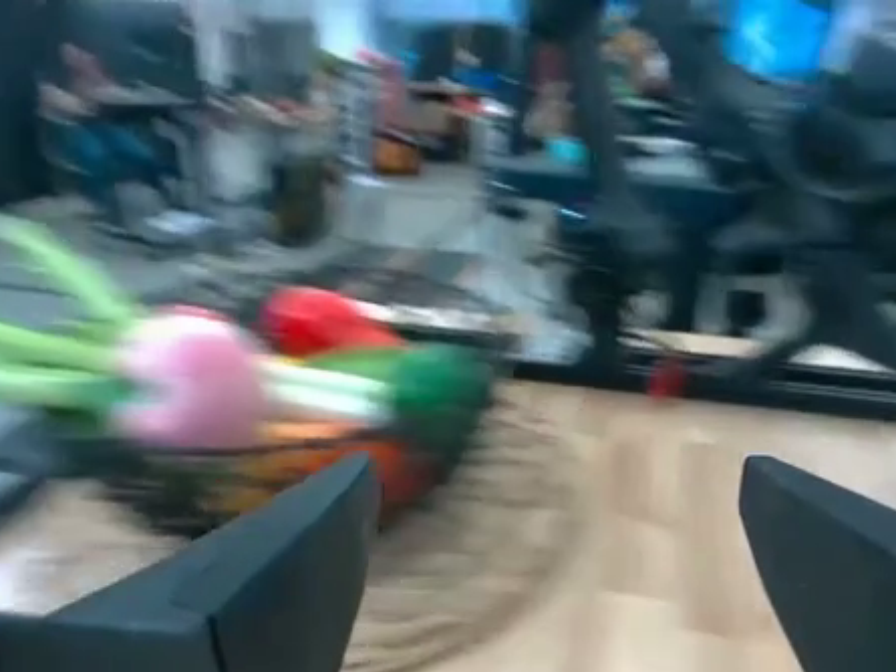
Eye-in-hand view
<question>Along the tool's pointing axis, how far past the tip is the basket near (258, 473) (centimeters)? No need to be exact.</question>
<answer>20</answer>
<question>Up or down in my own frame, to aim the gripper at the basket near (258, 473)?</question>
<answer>down</answer>
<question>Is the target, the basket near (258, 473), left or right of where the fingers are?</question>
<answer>left</answer>
